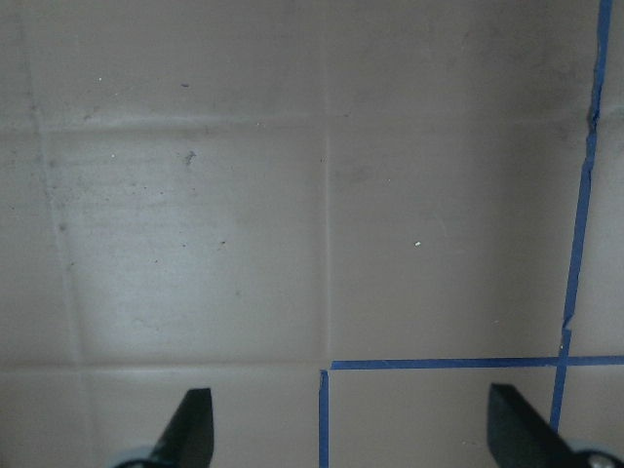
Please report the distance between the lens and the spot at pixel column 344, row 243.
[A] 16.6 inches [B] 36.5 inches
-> A
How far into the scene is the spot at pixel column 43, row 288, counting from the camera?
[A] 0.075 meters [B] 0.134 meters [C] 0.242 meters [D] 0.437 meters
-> D
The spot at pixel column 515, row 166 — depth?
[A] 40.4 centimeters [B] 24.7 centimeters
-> A
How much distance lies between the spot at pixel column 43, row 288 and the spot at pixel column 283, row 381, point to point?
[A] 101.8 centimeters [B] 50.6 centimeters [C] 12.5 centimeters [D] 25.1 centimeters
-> D
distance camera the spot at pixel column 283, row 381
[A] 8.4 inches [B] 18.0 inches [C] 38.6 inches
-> B
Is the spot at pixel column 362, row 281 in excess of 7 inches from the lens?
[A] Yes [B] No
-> A
